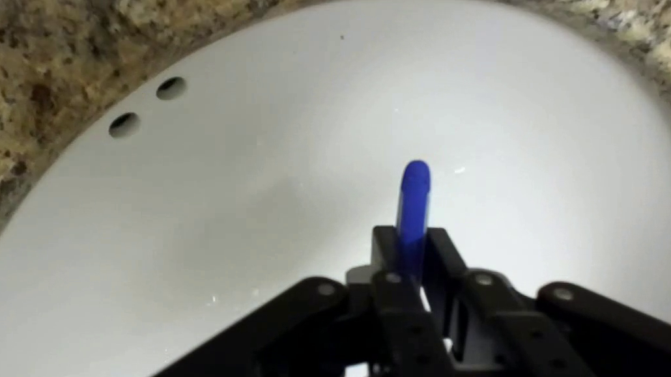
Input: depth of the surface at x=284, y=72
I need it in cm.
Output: 24.1 centimetres.
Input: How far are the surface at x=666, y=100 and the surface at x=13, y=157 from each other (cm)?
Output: 31.2 centimetres.
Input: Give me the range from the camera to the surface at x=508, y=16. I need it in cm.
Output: 23.9 centimetres.
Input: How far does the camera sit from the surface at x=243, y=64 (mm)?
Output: 233 millimetres.
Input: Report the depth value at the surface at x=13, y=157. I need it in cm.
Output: 20.2 centimetres.
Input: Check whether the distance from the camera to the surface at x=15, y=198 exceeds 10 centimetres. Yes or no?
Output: Yes.
